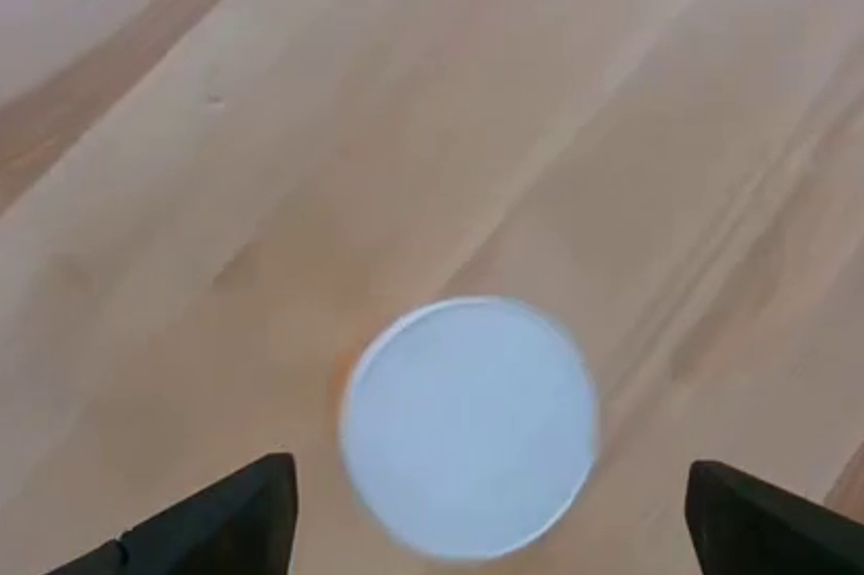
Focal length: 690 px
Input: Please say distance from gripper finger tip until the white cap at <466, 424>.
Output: about 1.4 cm
